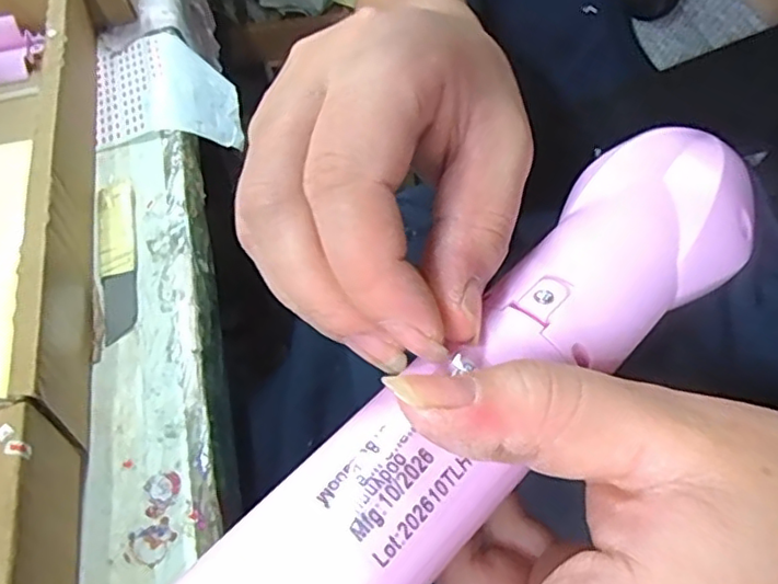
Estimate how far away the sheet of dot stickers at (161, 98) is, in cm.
46.4
